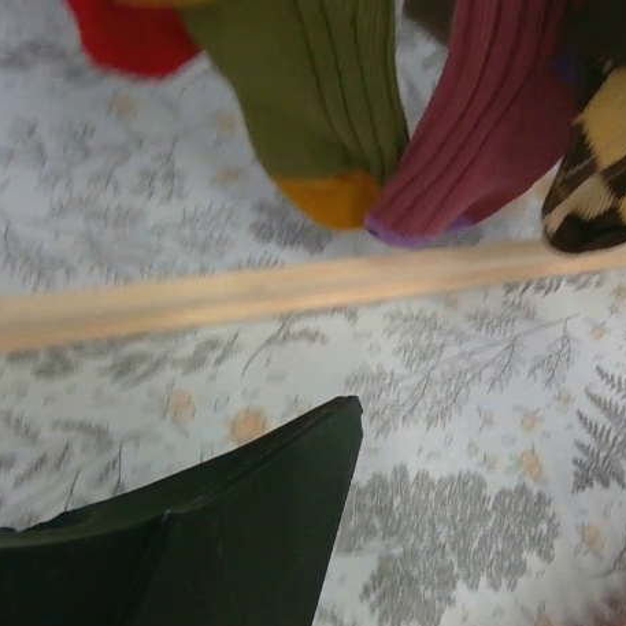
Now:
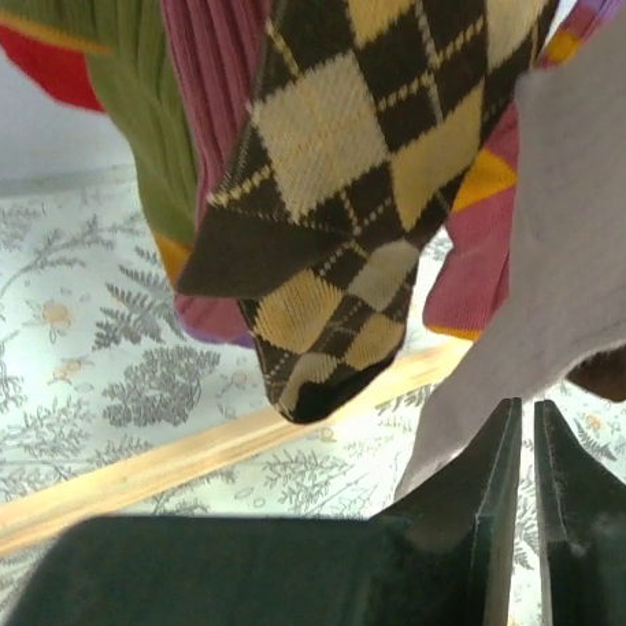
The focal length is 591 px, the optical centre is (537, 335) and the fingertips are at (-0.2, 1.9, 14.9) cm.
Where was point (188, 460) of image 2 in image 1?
[319, 286]
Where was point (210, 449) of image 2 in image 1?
[341, 280]
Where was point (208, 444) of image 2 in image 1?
[341, 275]
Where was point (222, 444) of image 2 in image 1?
[353, 279]
